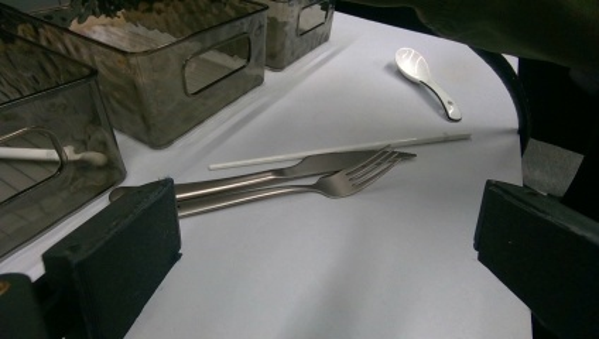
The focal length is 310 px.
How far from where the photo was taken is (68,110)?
0.519ft

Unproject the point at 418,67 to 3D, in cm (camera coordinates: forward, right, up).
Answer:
(38.3, 15.2, 12.8)

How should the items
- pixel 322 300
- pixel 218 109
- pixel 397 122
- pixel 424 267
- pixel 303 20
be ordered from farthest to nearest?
pixel 303 20
pixel 397 122
pixel 218 109
pixel 424 267
pixel 322 300

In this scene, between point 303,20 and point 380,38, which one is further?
point 380,38

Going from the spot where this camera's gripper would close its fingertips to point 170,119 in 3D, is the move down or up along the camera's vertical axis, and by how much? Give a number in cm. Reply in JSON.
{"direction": "up", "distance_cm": 4.4}

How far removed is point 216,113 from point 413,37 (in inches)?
14.85

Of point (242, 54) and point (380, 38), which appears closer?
point (242, 54)

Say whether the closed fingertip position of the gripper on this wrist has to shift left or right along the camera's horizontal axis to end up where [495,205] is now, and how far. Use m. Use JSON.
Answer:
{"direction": "right", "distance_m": 0.040}

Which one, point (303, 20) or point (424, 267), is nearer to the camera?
point (424, 267)

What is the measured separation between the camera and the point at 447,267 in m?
0.185

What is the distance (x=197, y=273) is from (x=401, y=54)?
1.186ft

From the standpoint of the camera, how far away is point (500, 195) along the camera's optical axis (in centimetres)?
7.6

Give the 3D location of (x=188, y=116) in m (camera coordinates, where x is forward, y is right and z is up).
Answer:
(0.245, -0.088, 0.042)

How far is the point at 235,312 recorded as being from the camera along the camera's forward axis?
15.3cm

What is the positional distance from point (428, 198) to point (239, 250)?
143 millimetres

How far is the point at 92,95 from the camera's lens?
16.8 cm

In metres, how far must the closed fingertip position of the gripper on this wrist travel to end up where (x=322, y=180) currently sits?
0.112

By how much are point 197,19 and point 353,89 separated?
7.72 inches

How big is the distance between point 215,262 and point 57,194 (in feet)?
0.316

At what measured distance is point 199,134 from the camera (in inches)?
9.99

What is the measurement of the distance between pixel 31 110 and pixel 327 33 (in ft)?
1.193

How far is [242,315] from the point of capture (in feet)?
0.499

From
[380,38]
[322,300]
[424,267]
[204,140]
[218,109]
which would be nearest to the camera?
[322,300]

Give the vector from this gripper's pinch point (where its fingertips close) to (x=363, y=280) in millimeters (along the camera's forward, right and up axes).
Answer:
(61, 27, -57)

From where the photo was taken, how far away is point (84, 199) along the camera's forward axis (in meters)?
0.187

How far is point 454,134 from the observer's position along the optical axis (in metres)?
0.293

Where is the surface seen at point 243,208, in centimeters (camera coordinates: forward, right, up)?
(20.2, -3.6, -2.6)
